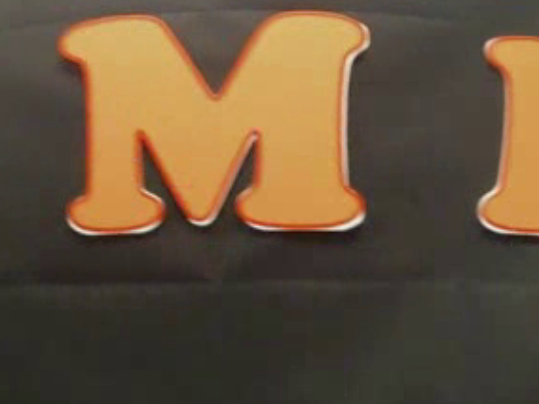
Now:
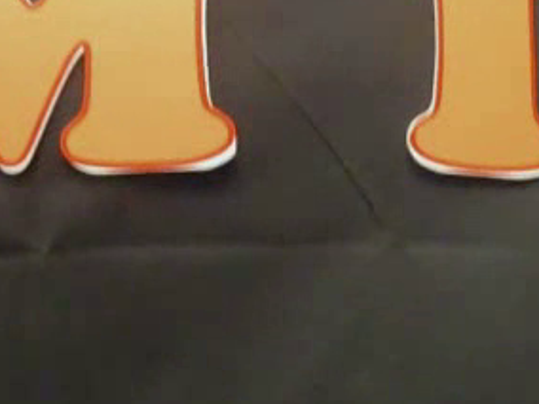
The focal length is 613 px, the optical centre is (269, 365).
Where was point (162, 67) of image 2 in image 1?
[313, 155]
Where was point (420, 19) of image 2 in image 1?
[494, 116]
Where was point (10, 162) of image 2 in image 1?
[198, 217]
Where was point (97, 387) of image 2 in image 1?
[251, 379]
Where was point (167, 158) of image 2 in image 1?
[315, 222]
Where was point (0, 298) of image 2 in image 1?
[182, 315]
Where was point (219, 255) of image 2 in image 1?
[345, 289]
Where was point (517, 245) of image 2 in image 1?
out of view
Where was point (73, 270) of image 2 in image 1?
[239, 297]
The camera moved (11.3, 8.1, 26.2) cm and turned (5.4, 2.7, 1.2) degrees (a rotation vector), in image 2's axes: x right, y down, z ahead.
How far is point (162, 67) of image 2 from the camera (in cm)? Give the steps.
In image 1: (313, 155)
Lens distortion: too large to triangulate
Estimated depth ≈ 51.9 cm
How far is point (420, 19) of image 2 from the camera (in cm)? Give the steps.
In image 1: (494, 116)
Lens distortion: too large to triangulate
Estimated depth ≈ 52.1 cm
